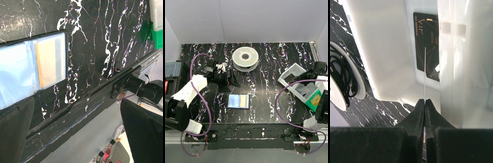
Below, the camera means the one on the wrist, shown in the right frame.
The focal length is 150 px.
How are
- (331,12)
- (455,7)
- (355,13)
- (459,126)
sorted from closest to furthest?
(455,7) < (459,126) < (355,13) < (331,12)

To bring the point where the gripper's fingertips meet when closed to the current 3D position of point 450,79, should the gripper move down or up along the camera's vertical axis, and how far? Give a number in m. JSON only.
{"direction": "up", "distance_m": 0.022}

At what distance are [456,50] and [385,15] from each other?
0.119m

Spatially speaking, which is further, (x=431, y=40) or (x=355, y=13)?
(x=431, y=40)

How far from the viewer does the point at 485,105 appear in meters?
0.175

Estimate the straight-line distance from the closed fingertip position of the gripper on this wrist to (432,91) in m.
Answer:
0.085

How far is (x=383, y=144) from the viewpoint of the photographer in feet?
0.105

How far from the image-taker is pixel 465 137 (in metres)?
0.031

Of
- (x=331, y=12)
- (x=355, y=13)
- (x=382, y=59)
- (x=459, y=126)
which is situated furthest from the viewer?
(x=331, y=12)

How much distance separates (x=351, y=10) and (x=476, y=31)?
4.74 inches

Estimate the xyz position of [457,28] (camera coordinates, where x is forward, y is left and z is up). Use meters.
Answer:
(0.078, -0.025, 0.029)

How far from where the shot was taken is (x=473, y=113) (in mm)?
137

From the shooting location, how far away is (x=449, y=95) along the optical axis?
10.8 cm

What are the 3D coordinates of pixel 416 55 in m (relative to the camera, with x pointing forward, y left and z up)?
(0.222, -0.009, 0.038)

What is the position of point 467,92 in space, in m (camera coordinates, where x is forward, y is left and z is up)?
(0.105, -0.042, -0.008)

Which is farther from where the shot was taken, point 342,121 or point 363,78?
point 342,121

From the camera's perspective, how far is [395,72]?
21.2 cm

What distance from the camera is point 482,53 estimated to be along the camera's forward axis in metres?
0.105

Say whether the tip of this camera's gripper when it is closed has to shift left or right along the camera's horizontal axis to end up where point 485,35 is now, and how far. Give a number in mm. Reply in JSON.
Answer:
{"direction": "right", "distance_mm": 39}

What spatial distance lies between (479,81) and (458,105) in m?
0.031

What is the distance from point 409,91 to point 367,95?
25.8cm

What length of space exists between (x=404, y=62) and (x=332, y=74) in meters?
0.257

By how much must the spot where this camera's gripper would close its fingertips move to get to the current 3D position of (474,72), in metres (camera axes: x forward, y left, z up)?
(-0.045, -0.033, 0.027)

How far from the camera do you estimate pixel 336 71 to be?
41.0cm

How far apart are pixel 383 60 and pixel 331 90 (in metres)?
0.329

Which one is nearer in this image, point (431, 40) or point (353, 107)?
point (431, 40)

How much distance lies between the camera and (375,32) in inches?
6.70
